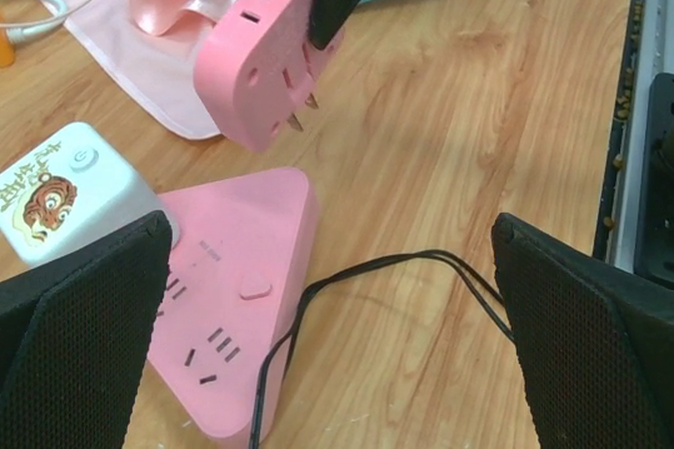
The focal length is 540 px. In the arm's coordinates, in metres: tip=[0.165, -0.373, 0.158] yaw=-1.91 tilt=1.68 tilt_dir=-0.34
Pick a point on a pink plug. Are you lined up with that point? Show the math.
Pink plug: at (258, 68)
Spot straight below the gripper: (334, 421)
Gap right in the picture ~ -0.023 m
Gap up in the picture ~ 0.048 m
Picture right, in the arm's axes = (cos(yaw), sin(yaw)) = (cos(-1.91), sin(-1.91)) = (-0.333, -0.943)
Picture up, in the arm's axes = (-sin(yaw), cos(yaw)) = (0.943, -0.333)
Move = gap right * picture right + gap up * picture up = -0.023 * (-0.333, -0.943) + 0.048 * (0.943, -0.333) = (0.053, 0.006) m
New position = tip + move = (0.165, -0.373) + (0.053, 0.006) = (0.218, -0.367) m
Length of the move = sqrt(0.053**2 + 0.006**2) = 0.053 m
Lined up (within 0.02 m)? 0.053 >= 0.02, so no
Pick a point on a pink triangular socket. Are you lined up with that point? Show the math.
Pink triangular socket: at (246, 216)
Spot straight below the gripper: (334, 421)
Gap right in the picture ~ -0.046 m
Gap up in the picture ~ 0.082 m
Picture right, in the arm's axes = (cos(yaw), sin(yaw)) = (cos(-1.91), sin(-1.91)) = (-0.333, -0.943)
Picture up, in the arm's axes = (-sin(yaw), cos(yaw)) = (0.943, -0.333)
Move = gap right * picture right + gap up * picture up = -0.046 * (-0.333, -0.943) + 0.082 * (0.943, -0.333) = (0.093, 0.016) m
New position = tip + move = (0.165, -0.373) + (0.093, 0.016) = (0.258, -0.357) m
Length of the move = sqrt(0.093**2 + 0.016**2) = 0.094 m
Lined up (within 0.02 m)? 0.094 >= 0.02, so no
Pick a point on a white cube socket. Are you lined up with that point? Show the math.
White cube socket: at (70, 193)
Spot straight below the gripper: (334, 421)
Gap right in the picture ~ -0.111 m
Gap up in the picture ~ 0.055 m
Picture right, in the arm's axes = (cos(yaw), sin(yaw)) = (cos(-1.91), sin(-1.91)) = (-0.333, -0.943)
Picture up, in the arm's axes = (-sin(yaw), cos(yaw)) = (0.943, -0.333)
Move = gap right * picture right + gap up * picture up = -0.111 * (-0.333, -0.943) + 0.055 * (0.943, -0.333) = (0.089, 0.086) m
New position = tip + move = (0.165, -0.373) + (0.089, 0.086) = (0.254, -0.287) m
Length of the move = sqrt(0.089**2 + 0.086**2) = 0.124 m
Lined up (within 0.02 m)? 0.124 >= 0.02, so no
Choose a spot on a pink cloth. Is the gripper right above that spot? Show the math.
Pink cloth: at (140, 29)
Spot straight below the gripper: (334, 421)
Gap right in the picture ~ -0.171 m
Gap up in the picture ~ 0.307 m
Picture right, in the arm's axes = (cos(yaw), sin(yaw)) = (cos(-1.91), sin(-1.91)) = (-0.333, -0.943)
Picture up, in the arm's axes = (-sin(yaw), cos(yaw)) = (0.943, -0.333)
Move = gap right * picture right + gap up * picture up = -0.171 * (-0.333, -0.943) + 0.307 * (0.943, -0.333) = (0.346, 0.059) m
New position = tip + move = (0.165, -0.373) + (0.346, 0.059) = (0.511, -0.314) m
Length of the move = sqrt(0.346**2 + 0.059**2) = 0.351 m
Lined up (within 0.02 m)? 0.351 >= 0.02, so no
